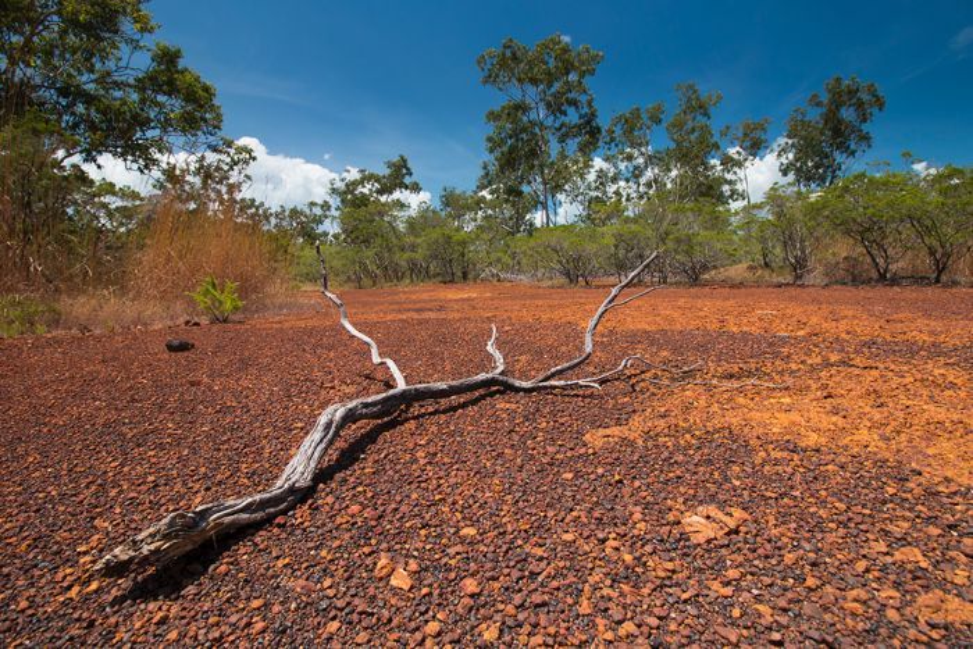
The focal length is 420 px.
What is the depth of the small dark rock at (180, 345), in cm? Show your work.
Opposite edges: (164, 346), (195, 346)
Actual size: about 23.1 cm
Size in the image = 195 - 164 = 31 px
Distance = focal length * actual size / size in the image = 420 * 23.1 / 31 = 313.0 cm
